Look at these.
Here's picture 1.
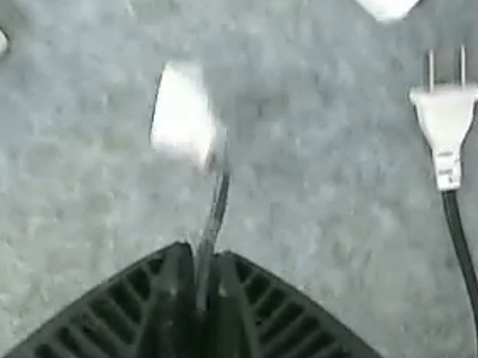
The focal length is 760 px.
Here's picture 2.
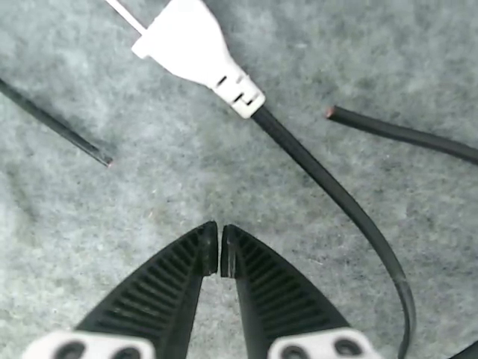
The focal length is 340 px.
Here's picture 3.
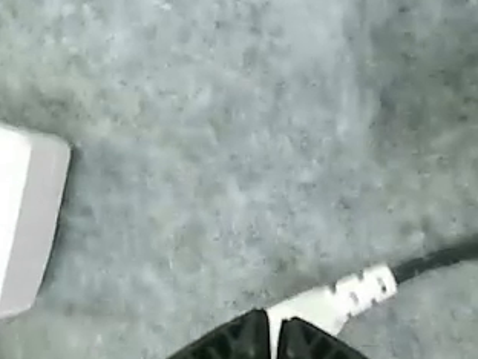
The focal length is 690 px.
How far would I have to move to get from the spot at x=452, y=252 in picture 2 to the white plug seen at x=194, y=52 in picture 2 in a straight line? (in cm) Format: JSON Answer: {"answer_cm": 11.6}
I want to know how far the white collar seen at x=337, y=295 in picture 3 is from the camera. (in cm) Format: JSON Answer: {"answer_cm": 17.4}
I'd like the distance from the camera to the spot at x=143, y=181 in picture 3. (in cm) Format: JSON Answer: {"answer_cm": 19.0}
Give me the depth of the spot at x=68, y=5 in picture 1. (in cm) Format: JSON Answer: {"answer_cm": 27.6}
